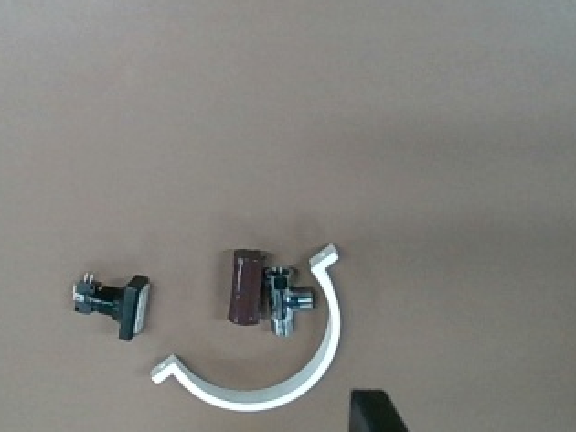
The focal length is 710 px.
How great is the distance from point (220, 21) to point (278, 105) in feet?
0.28

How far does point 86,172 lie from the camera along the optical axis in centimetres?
60.1

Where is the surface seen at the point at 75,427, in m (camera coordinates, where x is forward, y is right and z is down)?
(0.658, -0.200, 0.198)

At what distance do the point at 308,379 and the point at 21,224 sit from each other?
0.29m

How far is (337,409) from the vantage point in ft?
2.22

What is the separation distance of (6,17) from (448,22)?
37.0cm

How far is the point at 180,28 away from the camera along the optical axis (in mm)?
579

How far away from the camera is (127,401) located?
65.7 cm

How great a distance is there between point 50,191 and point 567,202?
0.45 meters

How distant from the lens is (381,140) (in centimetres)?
61.9

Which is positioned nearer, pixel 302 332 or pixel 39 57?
pixel 39 57

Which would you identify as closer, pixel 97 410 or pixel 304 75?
pixel 304 75

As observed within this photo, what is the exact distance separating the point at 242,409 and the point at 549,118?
1.201 feet

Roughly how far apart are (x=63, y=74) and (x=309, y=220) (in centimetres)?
24.8

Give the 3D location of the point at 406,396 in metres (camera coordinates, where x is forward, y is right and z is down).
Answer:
(0.681, 0.105, 0.163)

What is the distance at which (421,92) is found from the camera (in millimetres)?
613

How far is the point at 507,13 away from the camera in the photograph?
23.77 inches

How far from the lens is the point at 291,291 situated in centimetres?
63.1

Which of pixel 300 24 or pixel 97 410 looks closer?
pixel 300 24

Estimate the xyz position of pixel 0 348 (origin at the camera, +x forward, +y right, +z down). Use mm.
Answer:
(633, -265, 123)

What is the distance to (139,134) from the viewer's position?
1.959 ft
